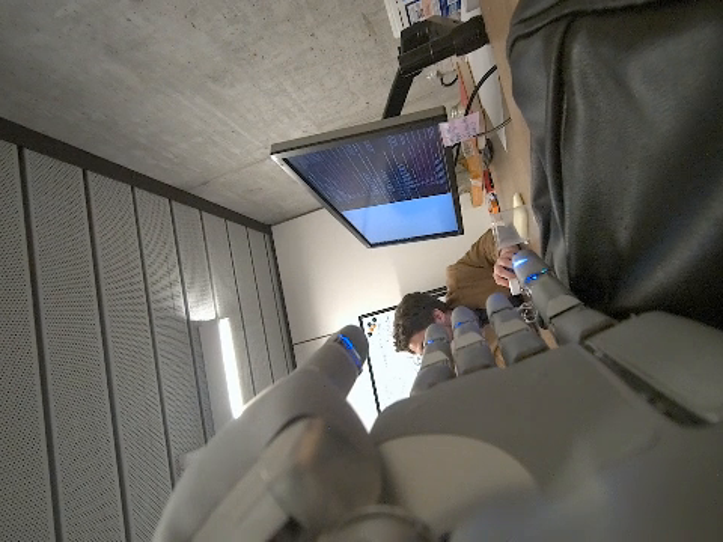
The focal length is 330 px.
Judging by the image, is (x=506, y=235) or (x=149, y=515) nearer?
(x=506, y=235)

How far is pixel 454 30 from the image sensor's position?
0.634 m

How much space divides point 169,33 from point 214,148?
61.5cm

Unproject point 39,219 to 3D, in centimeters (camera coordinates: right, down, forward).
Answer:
(-113.5, -16.5, 137.7)

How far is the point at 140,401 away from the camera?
150.1 cm

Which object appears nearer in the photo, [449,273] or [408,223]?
[408,223]

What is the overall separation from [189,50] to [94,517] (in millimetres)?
1489

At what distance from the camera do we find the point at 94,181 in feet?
5.304

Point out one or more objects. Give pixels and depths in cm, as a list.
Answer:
- dark backpack fabric (705, 151): 7.3 cm

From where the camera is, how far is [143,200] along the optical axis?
182.5 centimetres

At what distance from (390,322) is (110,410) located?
1.350m

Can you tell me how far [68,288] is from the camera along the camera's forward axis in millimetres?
1394

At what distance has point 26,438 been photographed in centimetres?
114.9

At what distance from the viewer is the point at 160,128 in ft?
5.152

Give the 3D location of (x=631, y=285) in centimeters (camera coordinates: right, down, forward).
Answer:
(9.4, 0.5, 10.5)

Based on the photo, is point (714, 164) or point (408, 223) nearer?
point (714, 164)

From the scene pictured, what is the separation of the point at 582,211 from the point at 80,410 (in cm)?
165.5

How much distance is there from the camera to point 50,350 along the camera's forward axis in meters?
1.279
